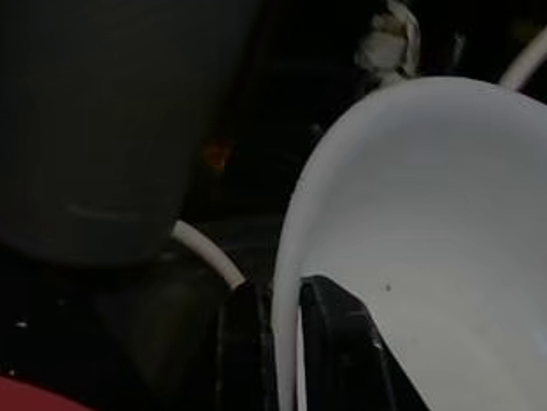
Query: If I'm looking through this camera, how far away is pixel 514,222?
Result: 168 mm
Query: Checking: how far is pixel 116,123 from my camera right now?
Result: 293 mm
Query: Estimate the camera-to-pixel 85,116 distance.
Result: 287 mm
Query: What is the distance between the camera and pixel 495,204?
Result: 165 mm
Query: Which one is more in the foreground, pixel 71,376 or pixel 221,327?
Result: pixel 221,327
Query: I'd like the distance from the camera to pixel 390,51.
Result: 506 mm
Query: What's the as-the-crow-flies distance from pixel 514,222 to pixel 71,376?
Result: 184 mm
